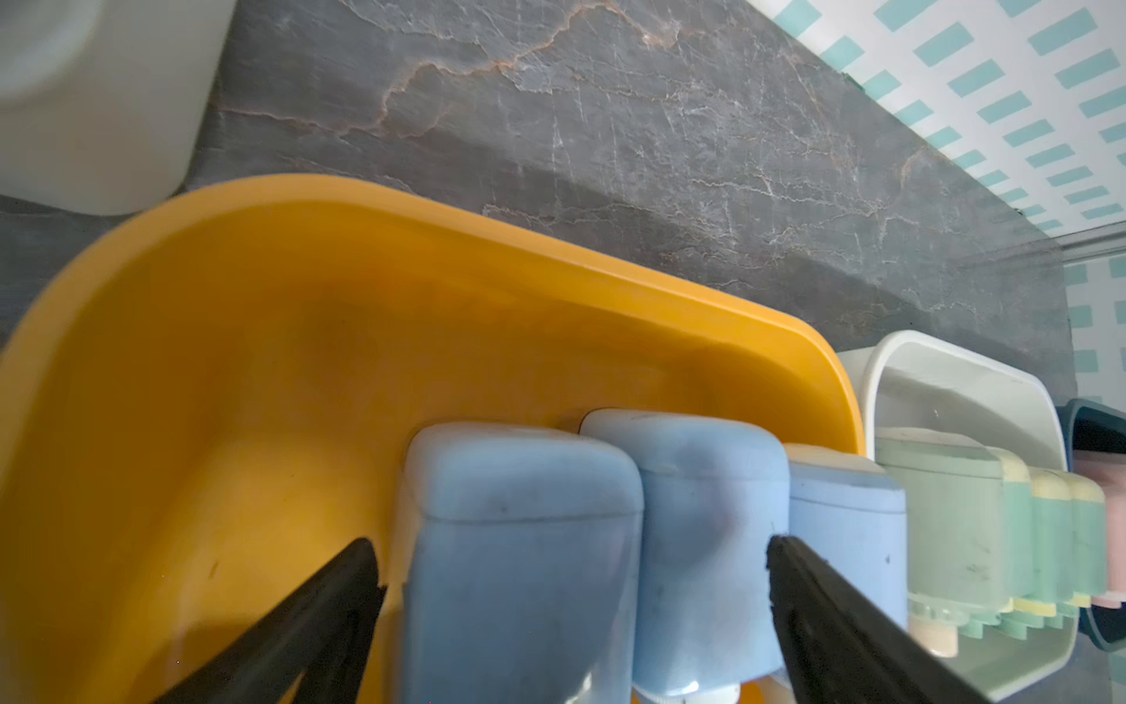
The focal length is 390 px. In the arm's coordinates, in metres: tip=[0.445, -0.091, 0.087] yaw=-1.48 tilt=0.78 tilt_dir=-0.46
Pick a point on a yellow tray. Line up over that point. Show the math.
Yellow tray: pixel (244, 365)
Going straight down, the gripper lands at: (567, 563)
Gap right in the image ≈ -0.082 m
Gap up in the image ≈ 0.049 m
Image right, in the arm's axes = (cos(yaw), sin(yaw)) = (cos(-1.48), sin(-1.48)) = (0.091, -0.996)
Image up, in the arm's axes = (-sin(yaw), cos(yaw)) = (0.996, 0.091)
Move = gap right * image right + gap up * image up = -0.082 * (0.091, -0.996) + 0.049 * (0.996, 0.091) = (0.041, 0.086) m
Goal = tip + move = (0.445, -0.091) + (0.041, 0.086) = (0.486, -0.005) m
Length of the move = sqrt(0.041^2 + 0.086^2) = 0.095 m
Lined up to begin with (within 0.02 m)? 0.095 >= 0.02, so no
